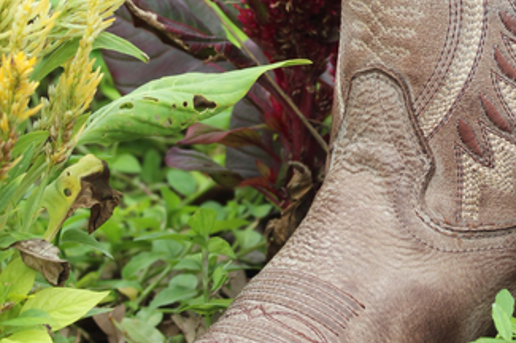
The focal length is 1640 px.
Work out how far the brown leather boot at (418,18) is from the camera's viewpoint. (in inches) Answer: 22.3 inches.
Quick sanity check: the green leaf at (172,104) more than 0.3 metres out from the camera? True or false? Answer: True.
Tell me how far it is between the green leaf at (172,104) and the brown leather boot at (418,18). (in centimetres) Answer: 9.0 centimetres.
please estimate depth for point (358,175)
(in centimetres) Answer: 57.3 centimetres.
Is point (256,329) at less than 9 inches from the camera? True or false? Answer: False.
